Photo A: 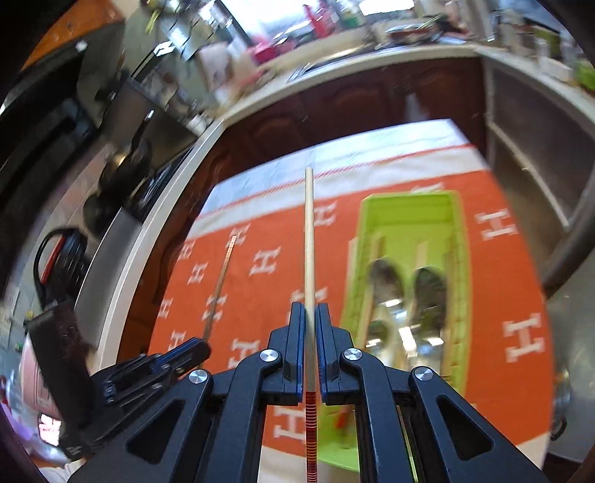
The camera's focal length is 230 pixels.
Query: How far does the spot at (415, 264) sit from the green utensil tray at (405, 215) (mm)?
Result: 68 mm
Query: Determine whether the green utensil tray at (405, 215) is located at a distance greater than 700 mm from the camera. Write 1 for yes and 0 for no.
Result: 0
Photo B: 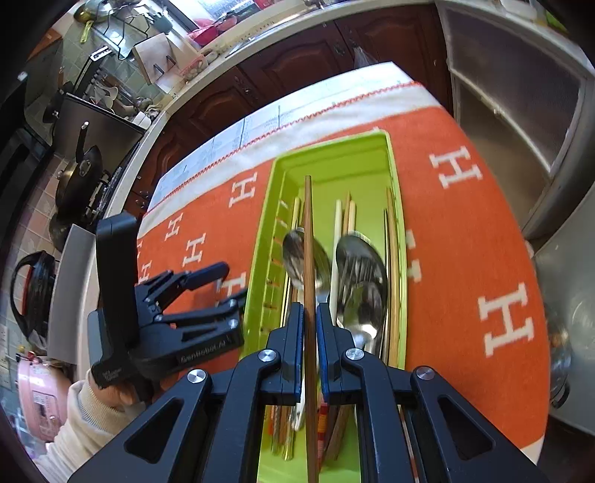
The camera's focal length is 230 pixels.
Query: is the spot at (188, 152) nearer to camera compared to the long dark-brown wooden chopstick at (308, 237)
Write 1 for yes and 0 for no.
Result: 0
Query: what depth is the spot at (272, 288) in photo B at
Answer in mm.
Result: 194 mm
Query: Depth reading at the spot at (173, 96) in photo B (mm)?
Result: 743 mm
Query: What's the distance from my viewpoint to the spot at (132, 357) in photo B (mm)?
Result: 104 mm
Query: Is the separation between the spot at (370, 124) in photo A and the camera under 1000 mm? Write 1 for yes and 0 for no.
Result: 1
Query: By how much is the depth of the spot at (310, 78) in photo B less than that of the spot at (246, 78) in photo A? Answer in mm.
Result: 322 mm
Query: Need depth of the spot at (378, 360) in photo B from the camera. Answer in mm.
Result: 74 mm
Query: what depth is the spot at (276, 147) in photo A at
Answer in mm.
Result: 918 mm
